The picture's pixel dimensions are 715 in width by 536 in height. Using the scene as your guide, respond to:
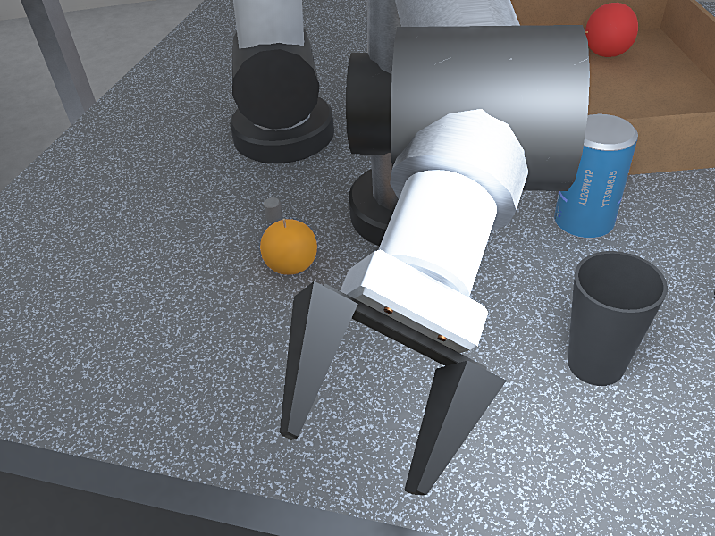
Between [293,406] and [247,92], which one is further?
[247,92]

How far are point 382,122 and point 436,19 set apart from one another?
21.4 cm

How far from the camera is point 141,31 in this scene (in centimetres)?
353.2

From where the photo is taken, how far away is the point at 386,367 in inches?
24.25

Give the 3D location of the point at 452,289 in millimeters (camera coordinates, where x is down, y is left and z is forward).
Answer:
(12, -52, 363)

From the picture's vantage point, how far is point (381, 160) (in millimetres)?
696

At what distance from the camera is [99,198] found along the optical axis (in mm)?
842

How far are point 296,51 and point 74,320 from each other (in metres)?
0.399

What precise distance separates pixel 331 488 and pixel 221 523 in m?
0.167

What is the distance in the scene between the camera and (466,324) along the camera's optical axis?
1.174 ft

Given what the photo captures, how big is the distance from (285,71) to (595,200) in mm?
391

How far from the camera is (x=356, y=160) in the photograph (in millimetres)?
871

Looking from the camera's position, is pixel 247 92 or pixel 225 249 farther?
pixel 247 92

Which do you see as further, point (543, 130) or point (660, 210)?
point (660, 210)

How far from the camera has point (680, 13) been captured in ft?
3.377

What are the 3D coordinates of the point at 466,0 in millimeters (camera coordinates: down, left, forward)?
(-174, -71, 429)

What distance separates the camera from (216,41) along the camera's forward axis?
3.845 ft
